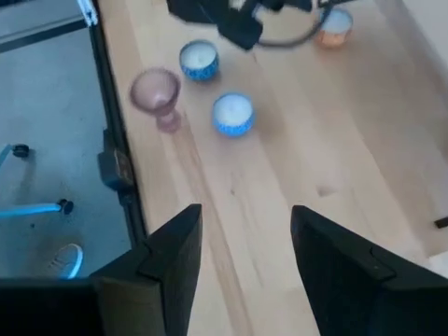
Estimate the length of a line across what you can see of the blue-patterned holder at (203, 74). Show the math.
True size: about 6.8 cm
Edge pixels: (198, 39), (198, 80)
Size in the image = 80 - 39 = 41 px
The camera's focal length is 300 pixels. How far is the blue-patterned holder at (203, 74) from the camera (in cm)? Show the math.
Depth = focal length * true size / size in the image = 300 * 6.8 / 41 = 49.8 cm
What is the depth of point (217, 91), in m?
0.488
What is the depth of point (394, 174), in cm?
42.1
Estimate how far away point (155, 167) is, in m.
0.450
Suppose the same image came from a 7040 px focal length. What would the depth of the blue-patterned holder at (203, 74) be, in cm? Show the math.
Depth = focal length * true size / size in the image = 7040 * 6.8 / 41 = 1167.6 cm
